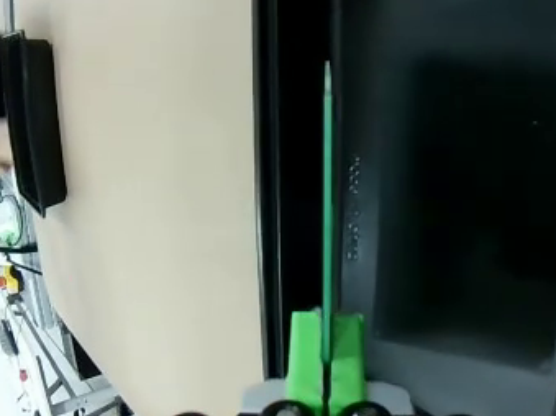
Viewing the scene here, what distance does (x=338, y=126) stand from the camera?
22.1 centimetres

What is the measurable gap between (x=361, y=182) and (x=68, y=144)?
0.403 meters

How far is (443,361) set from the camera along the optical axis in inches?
8.04

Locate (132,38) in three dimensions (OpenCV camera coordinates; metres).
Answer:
(-0.099, -0.113, 0.375)

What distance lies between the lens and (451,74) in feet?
0.578

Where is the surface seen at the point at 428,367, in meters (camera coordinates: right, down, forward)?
(0.056, 0.061, 0.211)

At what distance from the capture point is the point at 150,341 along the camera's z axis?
18.09 inches

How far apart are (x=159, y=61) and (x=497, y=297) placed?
9.81 inches

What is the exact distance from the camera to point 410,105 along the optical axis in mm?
193

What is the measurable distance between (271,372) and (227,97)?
13.6 cm

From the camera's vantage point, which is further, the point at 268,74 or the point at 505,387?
the point at 268,74

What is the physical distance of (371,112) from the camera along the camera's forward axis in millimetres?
208

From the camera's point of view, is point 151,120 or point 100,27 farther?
point 100,27

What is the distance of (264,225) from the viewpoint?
22.4 cm

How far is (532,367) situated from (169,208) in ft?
0.842

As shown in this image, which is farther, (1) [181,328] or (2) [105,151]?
(2) [105,151]

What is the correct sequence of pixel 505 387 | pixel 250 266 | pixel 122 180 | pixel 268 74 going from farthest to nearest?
pixel 122 180
pixel 250 266
pixel 268 74
pixel 505 387

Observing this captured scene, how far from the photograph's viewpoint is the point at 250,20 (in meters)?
0.263

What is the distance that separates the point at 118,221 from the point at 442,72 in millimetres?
336

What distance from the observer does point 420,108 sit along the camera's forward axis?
0.624ft

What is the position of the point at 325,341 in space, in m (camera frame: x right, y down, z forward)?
(0.011, 0.031, 0.133)

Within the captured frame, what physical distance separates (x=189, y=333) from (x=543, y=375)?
0.876 feet

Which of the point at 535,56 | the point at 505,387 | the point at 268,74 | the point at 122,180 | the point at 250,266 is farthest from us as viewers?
the point at 122,180
